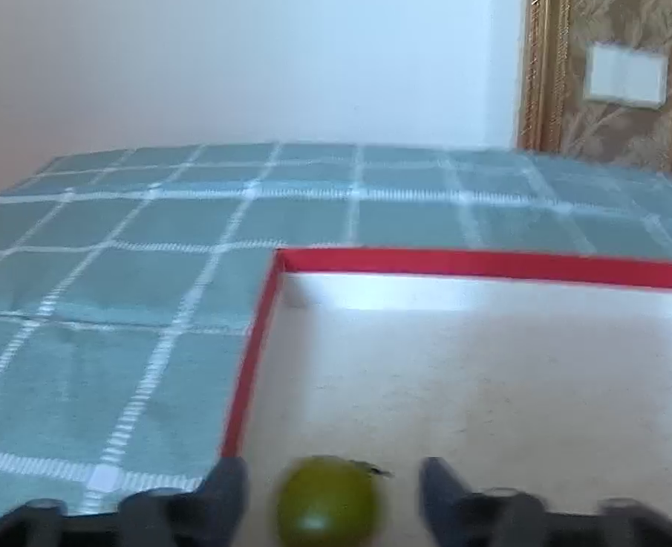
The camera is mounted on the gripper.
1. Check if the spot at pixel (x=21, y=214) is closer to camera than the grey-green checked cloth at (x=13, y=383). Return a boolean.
False
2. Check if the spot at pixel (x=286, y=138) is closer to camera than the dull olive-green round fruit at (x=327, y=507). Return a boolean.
False
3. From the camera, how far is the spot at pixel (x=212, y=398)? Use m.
0.238 meters
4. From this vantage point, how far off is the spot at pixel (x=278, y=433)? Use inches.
8.5 inches
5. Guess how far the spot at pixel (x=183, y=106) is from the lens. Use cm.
77.3 centimeters
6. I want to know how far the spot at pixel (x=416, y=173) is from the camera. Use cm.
52.8 centimeters
